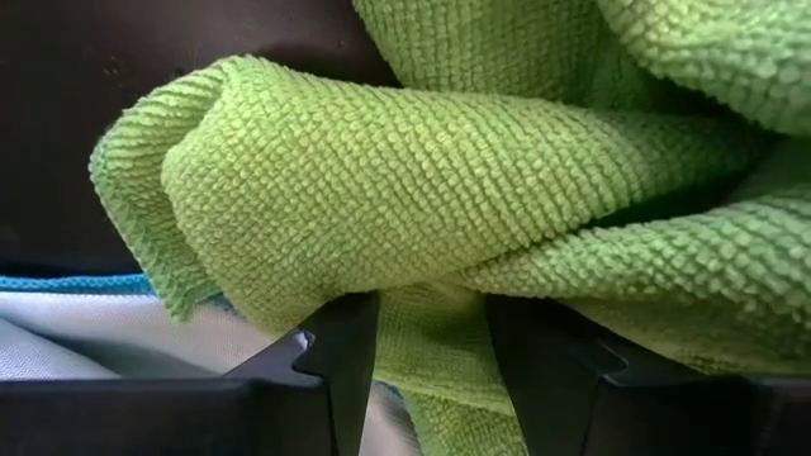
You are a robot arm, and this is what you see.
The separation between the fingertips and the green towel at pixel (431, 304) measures 13 millimeters.
